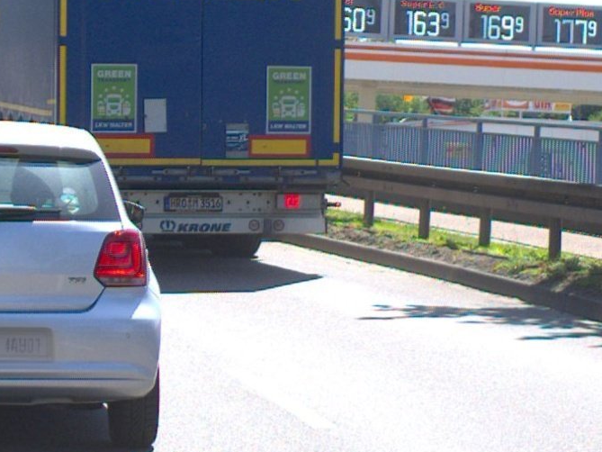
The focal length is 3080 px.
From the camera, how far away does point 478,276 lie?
2621 cm

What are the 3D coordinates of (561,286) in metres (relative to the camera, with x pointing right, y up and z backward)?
(1.99, -0.46, -23.90)

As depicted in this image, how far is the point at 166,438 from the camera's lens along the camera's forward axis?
13.5 metres

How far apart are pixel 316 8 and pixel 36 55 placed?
3.19m

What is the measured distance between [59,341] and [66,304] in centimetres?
23

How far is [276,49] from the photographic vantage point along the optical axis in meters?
26.5

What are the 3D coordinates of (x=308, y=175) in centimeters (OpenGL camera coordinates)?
(6, 44, -2665)

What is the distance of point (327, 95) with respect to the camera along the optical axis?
87.4 ft

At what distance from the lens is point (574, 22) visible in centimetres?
6927

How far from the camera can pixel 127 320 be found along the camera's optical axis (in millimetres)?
13081

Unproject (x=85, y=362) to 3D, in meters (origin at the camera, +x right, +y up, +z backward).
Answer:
(-0.91, -0.57, -13.01)

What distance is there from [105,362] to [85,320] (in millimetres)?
196

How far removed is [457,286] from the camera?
83.2ft

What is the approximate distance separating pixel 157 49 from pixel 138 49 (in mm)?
169

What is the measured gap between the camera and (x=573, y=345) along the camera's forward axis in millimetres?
20074

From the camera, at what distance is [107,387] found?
12980 mm

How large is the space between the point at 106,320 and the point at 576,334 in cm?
822

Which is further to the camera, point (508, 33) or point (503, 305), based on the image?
point (508, 33)

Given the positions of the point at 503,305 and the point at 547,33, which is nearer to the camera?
the point at 503,305

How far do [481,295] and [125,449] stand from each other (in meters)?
11.0
